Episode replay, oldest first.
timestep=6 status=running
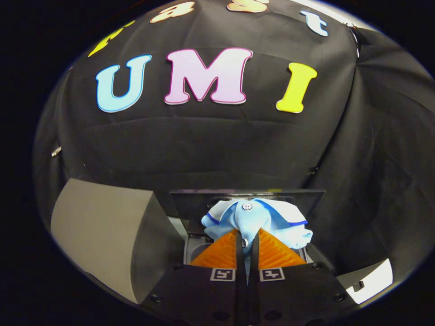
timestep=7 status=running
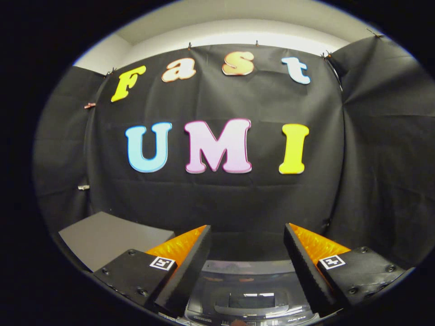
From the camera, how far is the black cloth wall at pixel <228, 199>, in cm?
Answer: Approximately 76.2 centimeters.
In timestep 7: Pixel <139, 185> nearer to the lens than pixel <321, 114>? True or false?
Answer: false
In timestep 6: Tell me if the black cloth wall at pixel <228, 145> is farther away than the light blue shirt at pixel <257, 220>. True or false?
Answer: true
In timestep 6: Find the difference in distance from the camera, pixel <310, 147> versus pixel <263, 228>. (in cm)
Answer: Pixel <310, 147> is farther by 56.4 centimeters.
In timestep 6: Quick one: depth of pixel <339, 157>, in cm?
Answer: 61.1 centimeters from the camera.
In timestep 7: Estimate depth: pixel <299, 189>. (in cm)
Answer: Estimated at 69.4 centimeters.
